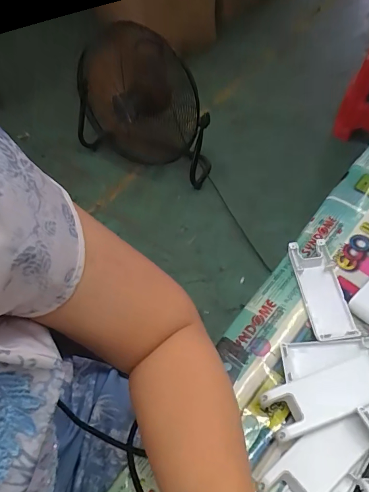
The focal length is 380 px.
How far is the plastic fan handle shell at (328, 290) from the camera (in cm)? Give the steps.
Opposite edges: (296, 242), (334, 340)
True size ≈ 10.4 cm
Apparent size = sqrt((334 - 296)^2 + (340 - 242)^2) = 105 px
Distance = focal length * true size / apparent size = 380 * 10.4 / 105 = 37.6 cm
